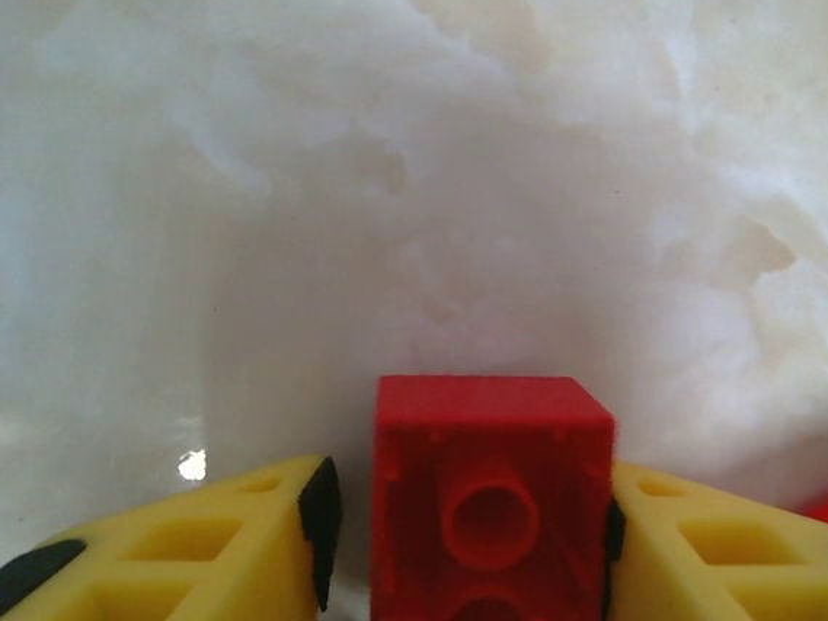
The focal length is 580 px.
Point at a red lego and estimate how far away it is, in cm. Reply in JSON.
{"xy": [492, 493], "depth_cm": 7.1}
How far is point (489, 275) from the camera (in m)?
0.094
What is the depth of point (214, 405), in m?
0.092
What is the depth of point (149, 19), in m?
0.084
